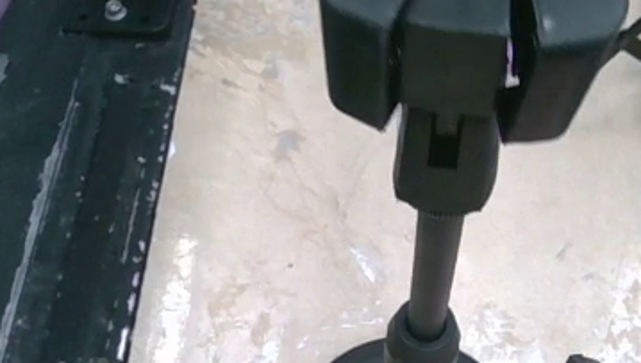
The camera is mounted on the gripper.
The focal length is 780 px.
the spot at pixel <636, 340> or the spot at pixel <584, 4> farther away: The spot at pixel <636, 340>
straight-line distance the spot at pixel <584, 4> to the spot at pixel <611, 18>: 0.4 cm
camera depth of the spot at pixel <172, 11>: 51.9 cm
the spot at pixel <474, 29> distance from viewpoint: 10.1 cm
